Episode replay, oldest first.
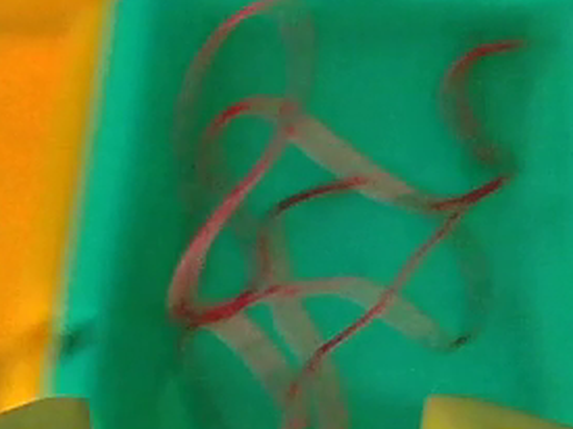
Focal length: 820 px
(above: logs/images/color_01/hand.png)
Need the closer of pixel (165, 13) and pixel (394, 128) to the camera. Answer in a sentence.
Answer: Of pixel (165, 13) and pixel (394, 128), the camera is closer to pixel (165, 13).
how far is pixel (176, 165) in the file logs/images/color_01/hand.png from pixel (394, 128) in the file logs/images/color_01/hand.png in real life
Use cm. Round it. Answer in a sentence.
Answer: The Euclidean distance from pixel (394, 128) in the file logs/images/color_01/hand.png to pixel (176, 165) in the file logs/images/color_01/hand.png measures 7 centimeters.
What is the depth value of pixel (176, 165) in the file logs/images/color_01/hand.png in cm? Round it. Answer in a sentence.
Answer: The distance between the lens and pixel (176, 165) in the file logs/images/color_01/hand.png is 23 centimeters.
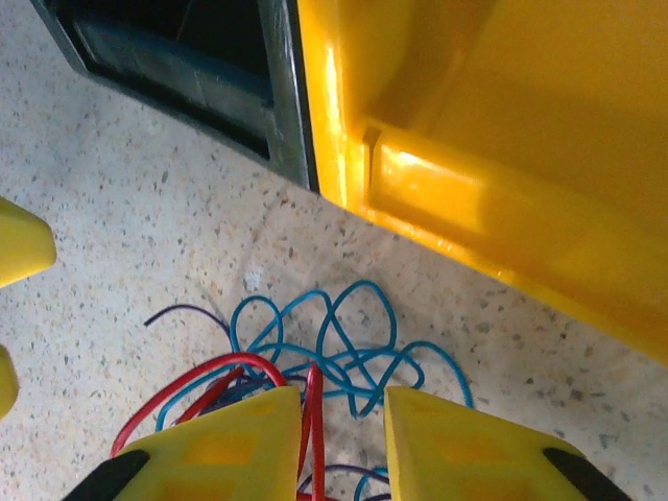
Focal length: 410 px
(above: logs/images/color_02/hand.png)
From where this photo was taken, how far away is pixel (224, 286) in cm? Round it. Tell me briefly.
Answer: From the lens, pixel (224, 286) is about 16 centimeters away.
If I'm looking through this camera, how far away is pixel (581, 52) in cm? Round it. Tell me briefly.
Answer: Pixel (581, 52) is at a depth of 11 centimeters.
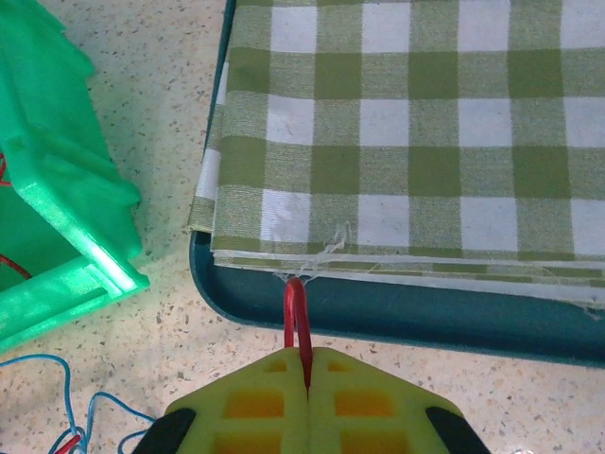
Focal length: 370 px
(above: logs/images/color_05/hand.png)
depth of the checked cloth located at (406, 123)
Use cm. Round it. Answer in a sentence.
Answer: Measured from the camera, the checked cloth located at (406, 123) is 18 centimeters away.
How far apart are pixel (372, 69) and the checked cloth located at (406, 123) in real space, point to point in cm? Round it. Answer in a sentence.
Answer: The estimated distance from the checked cloth located at (406, 123) to pixel (372, 69) is 3 centimeters.
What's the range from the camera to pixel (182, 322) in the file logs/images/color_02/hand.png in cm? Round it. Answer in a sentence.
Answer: Pixel (182, 322) in the file logs/images/color_02/hand.png has a depth from the camera of 17 centimeters.
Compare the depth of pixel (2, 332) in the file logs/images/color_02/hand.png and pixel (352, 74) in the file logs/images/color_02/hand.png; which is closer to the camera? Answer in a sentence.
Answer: Between pixel (2, 332) in the file logs/images/color_02/hand.png and pixel (352, 74) in the file logs/images/color_02/hand.png, the one more in the foreground is pixel (352, 74) in the file logs/images/color_02/hand.png.
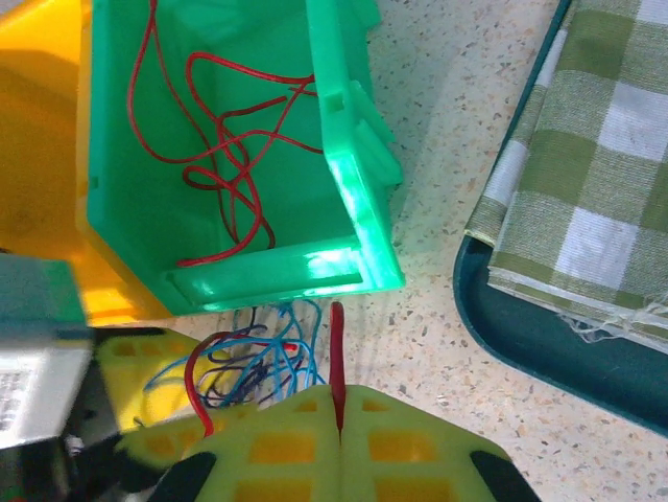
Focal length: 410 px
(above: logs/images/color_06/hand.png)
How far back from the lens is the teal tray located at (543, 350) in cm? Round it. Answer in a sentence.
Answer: Looking through the camera, the teal tray located at (543, 350) is about 16 centimeters away.
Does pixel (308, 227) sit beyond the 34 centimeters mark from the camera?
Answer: no
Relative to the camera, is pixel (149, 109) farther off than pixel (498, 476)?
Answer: yes
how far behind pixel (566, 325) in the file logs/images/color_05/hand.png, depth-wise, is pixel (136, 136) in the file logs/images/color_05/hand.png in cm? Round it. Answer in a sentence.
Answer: Behind pixel (566, 325) in the file logs/images/color_05/hand.png, at a greater camera distance, sits pixel (136, 136) in the file logs/images/color_05/hand.png, by 6 centimeters.
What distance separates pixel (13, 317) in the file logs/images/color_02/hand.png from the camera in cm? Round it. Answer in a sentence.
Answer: The distance from the camera to pixel (13, 317) in the file logs/images/color_02/hand.png is 22 centimeters.
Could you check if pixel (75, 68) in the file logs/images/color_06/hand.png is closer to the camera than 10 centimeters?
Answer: no
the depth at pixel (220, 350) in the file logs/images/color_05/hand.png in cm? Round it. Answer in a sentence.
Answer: The distance from the camera to pixel (220, 350) in the file logs/images/color_05/hand.png is 19 centimeters.
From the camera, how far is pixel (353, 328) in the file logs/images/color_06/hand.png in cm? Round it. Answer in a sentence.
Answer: The picture puts pixel (353, 328) in the file logs/images/color_06/hand.png at a depth of 20 centimeters.
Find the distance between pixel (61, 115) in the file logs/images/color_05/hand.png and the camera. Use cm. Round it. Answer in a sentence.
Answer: The camera sees pixel (61, 115) in the file logs/images/color_05/hand.png at a depth of 18 centimeters.
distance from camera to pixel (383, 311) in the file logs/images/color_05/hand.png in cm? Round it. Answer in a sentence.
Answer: Relative to the camera, pixel (383, 311) in the file logs/images/color_05/hand.png sits at a depth of 18 centimeters.
